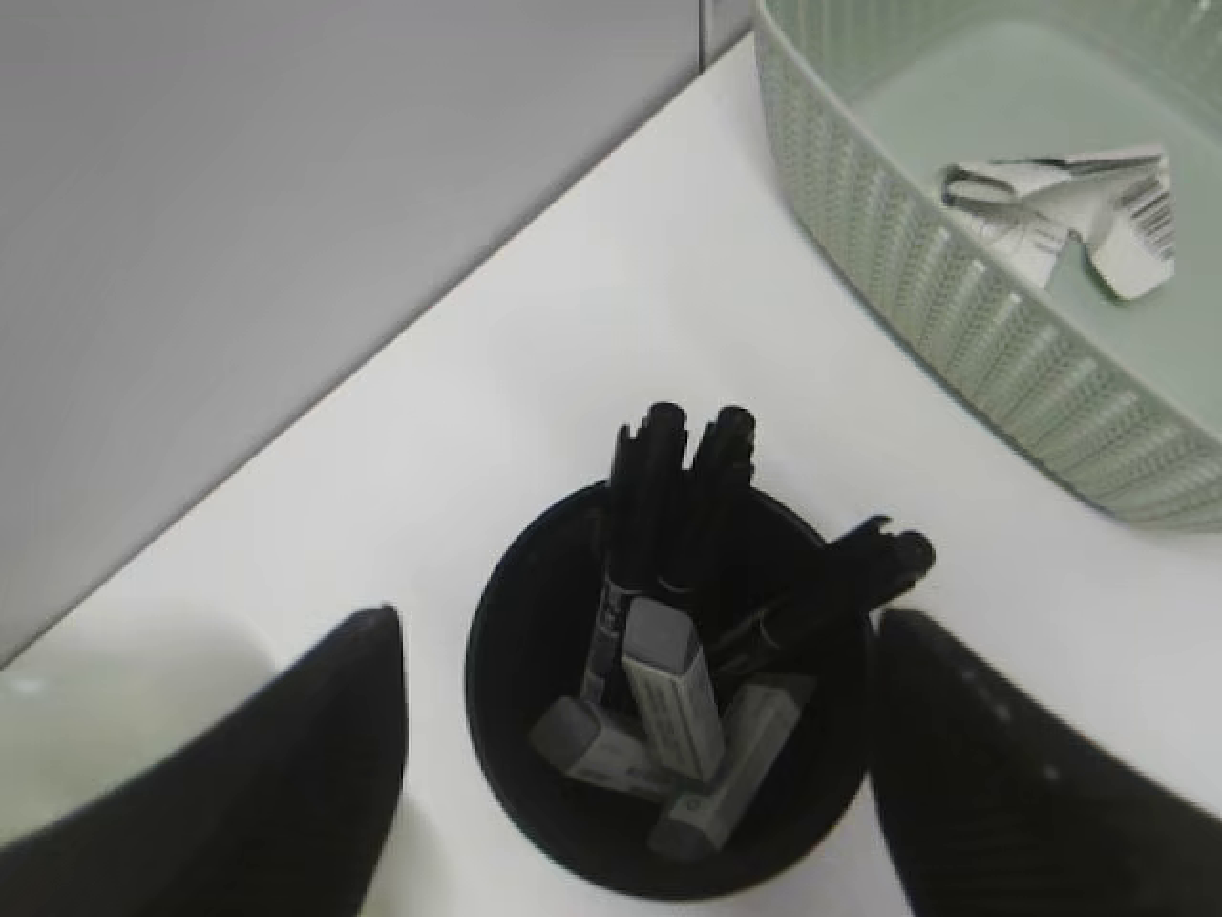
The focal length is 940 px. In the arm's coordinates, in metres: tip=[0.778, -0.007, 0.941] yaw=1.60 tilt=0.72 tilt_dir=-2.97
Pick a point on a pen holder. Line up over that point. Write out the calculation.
Pen holder: pixel (531, 625)
Spot straight below the gripper: (666, 705)
Error right in the picture ≈ -0.030 m
Error up in the picture ≈ 0.017 m
Picture right, in the arm's axes = (cos(yaw), sin(yaw)) = (cos(1.60), sin(1.60)) = (-0.029, 1.000)
Picture up, in the arm's axes = (-sin(yaw), cos(yaw)) = (-1.000, -0.029)
Move = error right * picture right + error up * picture up = -0.030 * (-0.029, 1.000) + 0.017 * (-1.000, -0.029) = (-0.016, -0.030) m
Goal = tip + move = (0.778, -0.007) + (-0.016, -0.030) = (0.762, -0.037) m
Length of the move = sqrt((-0.016)^2 + (-0.030)^2) = 0.034 m
Lined up before the move (within 0.02 m)? 0.034 >= 0.02, so no
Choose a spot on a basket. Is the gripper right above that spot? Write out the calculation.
Basket: pixel (884, 90)
Spot straight below the gripper: (666, 705)
Error right in the picture ≈ 0.075 m
Error up in the picture ≈ 0.221 m
Picture right, in the arm's axes = (cos(yaw), sin(yaw)) = (cos(1.60), sin(1.60)) = (-0.029, 1.000)
Picture up, in the arm's axes = (-sin(yaw), cos(yaw)) = (-1.000, -0.029)
Move = error right * picture right + error up * picture up = 0.075 * (-0.029, 1.000) + 0.221 * (-1.000, -0.029) = (-0.223, 0.069) m
Goal = tip + move = (0.778, -0.007) + (-0.223, 0.069) = (0.555, 0.062) m
Length of the move = sqrt((-0.223)^2 + 0.069^2) = 0.233 m
Lined up (within 0.02 m)? 0.233 >= 0.02, so no
